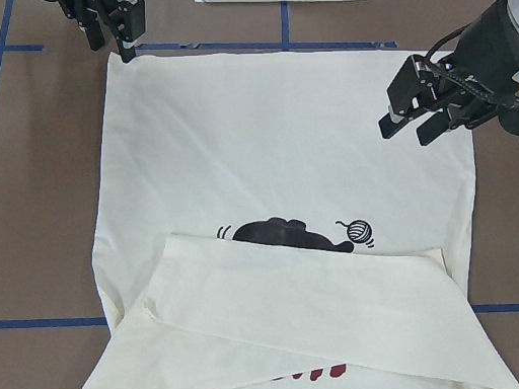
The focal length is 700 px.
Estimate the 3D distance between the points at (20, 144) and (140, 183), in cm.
17.5
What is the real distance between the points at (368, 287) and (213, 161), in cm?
26.3
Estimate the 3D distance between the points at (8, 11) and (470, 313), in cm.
77.1
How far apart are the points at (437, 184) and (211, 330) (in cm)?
34.3
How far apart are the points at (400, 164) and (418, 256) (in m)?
0.14
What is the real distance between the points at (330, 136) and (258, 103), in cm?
11.1
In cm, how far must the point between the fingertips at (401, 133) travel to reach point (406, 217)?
17.8
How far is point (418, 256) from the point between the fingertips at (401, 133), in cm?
18.6
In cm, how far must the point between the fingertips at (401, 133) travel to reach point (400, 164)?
19.0
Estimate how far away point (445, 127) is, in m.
0.72
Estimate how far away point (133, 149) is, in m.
0.91
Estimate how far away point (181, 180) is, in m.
0.90
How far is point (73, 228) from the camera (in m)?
0.87
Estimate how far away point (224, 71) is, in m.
0.97
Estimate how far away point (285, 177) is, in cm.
90.7
